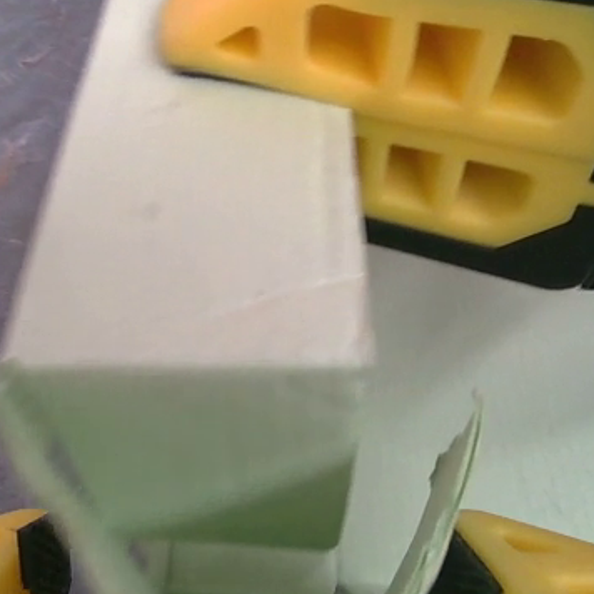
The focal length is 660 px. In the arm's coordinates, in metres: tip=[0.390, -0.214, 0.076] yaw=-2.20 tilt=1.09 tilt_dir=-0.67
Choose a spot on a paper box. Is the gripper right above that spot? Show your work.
Paper box: pixel (199, 296)
Going straight down, the gripper lands at: (248, 539)
Gap right in the picture ≈ -0.007 m
Gap up in the picture ≈ 0.013 m
Picture right, in the arm's axes = (cos(yaw), sin(yaw)) = (cos(-2.20), sin(-2.20)) = (-0.589, -0.808)
Picture up, in the arm's axes = (-sin(yaw), cos(yaw)) = (0.808, -0.589)
Move = gap right × picture right + gap up × picture up = -0.007 × (-0.589, -0.808) + 0.013 × (0.808, -0.589) = (0.015, -0.002) m
Goal = tip + move = (0.390, -0.214) + (0.015, -0.002) = (0.405, -0.216) m
Distance to move = √(0.015² + (-0.002)²) = 0.015 m
Lined up (within 0.02 m)? 0.015 < 0.02, so yes
